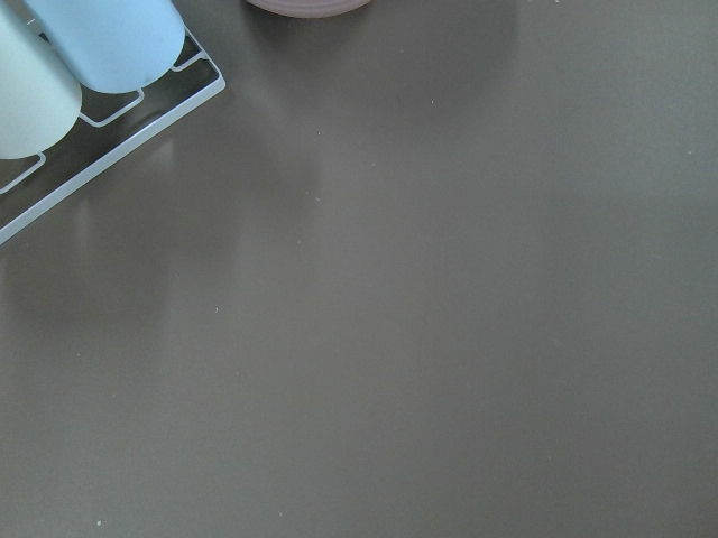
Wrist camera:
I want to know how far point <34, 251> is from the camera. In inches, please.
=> 15.2 in
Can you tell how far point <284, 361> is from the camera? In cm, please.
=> 37.6 cm
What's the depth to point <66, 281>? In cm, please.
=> 38.3 cm
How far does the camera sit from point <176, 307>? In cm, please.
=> 38.1 cm
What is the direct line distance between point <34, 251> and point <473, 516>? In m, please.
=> 0.371 m
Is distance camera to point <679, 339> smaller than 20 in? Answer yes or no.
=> Yes
